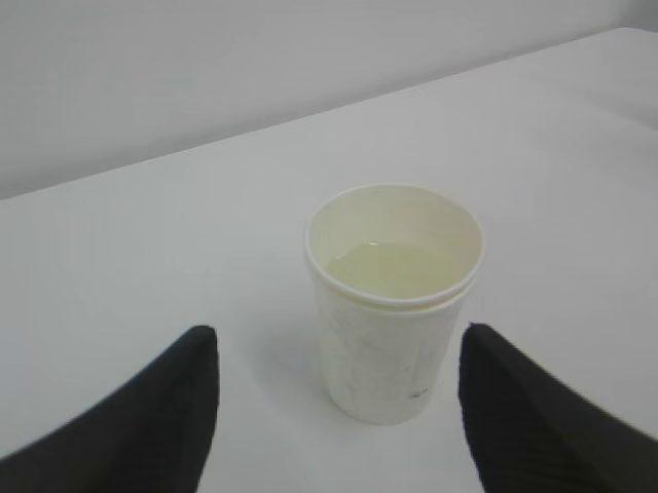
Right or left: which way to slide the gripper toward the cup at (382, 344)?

right

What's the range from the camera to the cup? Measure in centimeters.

18.9 cm

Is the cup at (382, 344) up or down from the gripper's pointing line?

down

